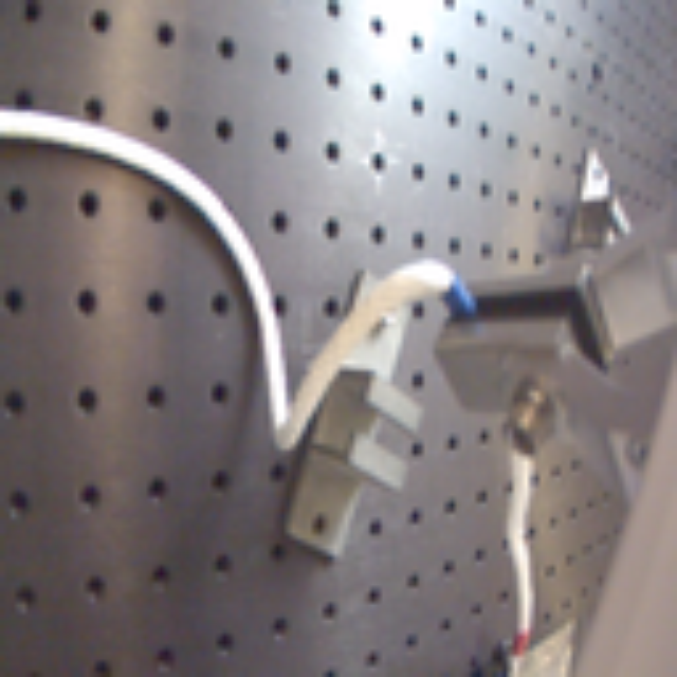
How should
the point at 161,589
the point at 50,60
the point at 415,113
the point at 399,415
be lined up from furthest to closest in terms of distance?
the point at 415,113, the point at 399,415, the point at 161,589, the point at 50,60

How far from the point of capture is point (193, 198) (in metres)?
0.19

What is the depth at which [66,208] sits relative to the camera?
6.53 inches

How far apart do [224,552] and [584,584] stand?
0.934ft

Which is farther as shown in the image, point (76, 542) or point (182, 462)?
point (182, 462)

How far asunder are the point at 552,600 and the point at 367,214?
0.779 feet

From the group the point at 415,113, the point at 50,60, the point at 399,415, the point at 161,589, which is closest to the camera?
the point at 50,60

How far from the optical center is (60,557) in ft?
0.54

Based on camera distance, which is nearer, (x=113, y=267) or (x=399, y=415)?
(x=113, y=267)

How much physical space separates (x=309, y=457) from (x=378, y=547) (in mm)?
54

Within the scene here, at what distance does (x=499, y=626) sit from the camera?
306 millimetres

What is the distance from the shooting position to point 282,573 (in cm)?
21.8

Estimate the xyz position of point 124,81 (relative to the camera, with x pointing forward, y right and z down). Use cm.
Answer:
(17.6, -7.6, -6.8)

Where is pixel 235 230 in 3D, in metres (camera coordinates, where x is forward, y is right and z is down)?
(0.196, -0.039, -0.030)

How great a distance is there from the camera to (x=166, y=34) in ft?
0.64

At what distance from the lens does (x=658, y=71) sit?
0.44 metres

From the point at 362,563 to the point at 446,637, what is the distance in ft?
0.24

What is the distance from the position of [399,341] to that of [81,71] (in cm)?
15.6

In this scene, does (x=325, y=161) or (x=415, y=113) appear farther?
(x=415, y=113)

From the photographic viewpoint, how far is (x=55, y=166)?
0.16m

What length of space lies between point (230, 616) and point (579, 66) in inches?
13.46

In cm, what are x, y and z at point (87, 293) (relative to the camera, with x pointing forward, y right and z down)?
(18.8, -9.3, -1.3)

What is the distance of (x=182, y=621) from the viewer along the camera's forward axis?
0.19 metres
